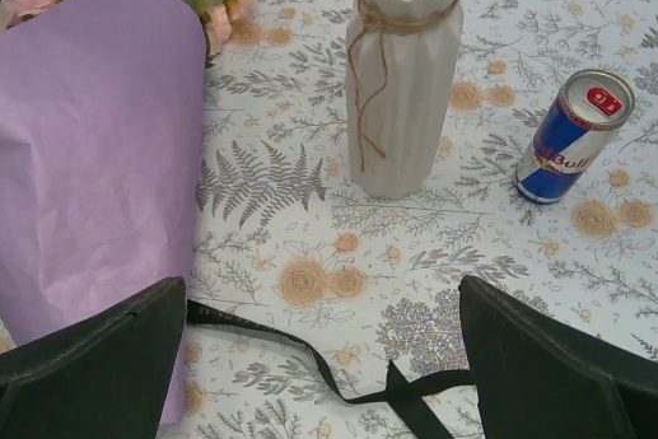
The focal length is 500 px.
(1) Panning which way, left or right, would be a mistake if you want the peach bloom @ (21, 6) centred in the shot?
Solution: Right.
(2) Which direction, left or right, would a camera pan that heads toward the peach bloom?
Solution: Left.
